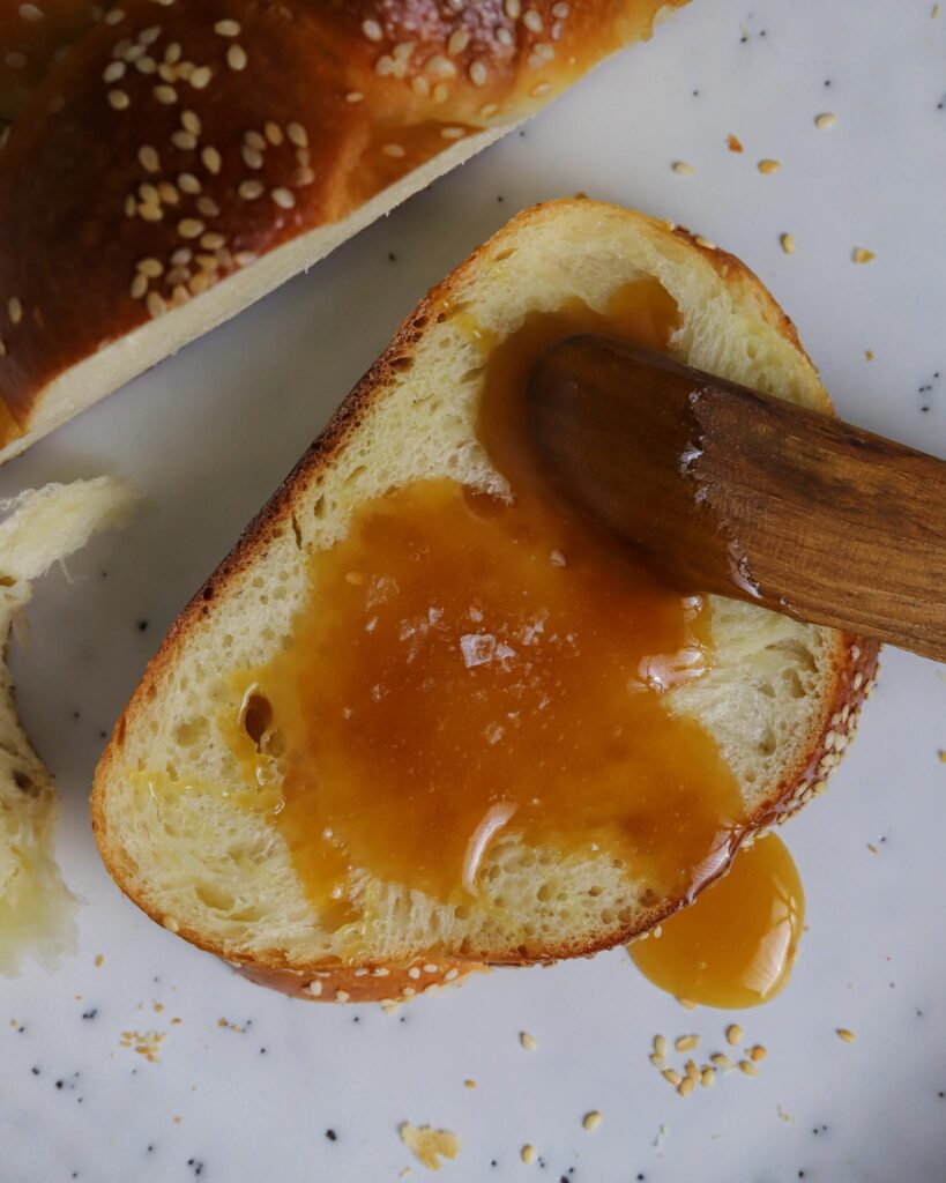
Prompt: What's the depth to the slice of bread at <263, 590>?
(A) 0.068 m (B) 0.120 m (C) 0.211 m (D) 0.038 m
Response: C

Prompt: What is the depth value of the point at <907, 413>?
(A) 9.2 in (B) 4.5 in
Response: A

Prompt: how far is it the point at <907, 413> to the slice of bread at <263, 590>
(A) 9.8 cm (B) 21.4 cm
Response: A

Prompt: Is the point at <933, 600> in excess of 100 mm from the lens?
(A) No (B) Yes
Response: B

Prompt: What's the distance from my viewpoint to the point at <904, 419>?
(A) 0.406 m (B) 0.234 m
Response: B

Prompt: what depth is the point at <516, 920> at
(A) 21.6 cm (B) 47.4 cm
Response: A

